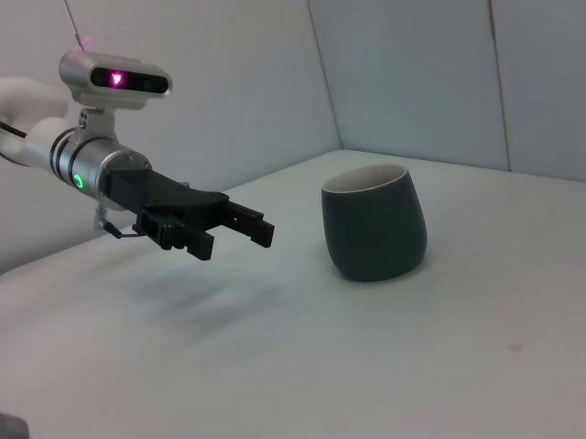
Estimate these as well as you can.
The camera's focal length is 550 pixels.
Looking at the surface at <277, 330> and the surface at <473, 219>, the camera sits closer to the surface at <277, 330>.
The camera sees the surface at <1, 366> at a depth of 0.52 m.
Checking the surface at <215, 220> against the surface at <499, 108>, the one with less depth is the surface at <215, 220>.
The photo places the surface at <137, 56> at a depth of 0.83 m.
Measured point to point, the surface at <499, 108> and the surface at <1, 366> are 0.59 m apart.
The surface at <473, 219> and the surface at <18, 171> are 0.62 m apart.
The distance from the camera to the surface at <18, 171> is 0.79 m.
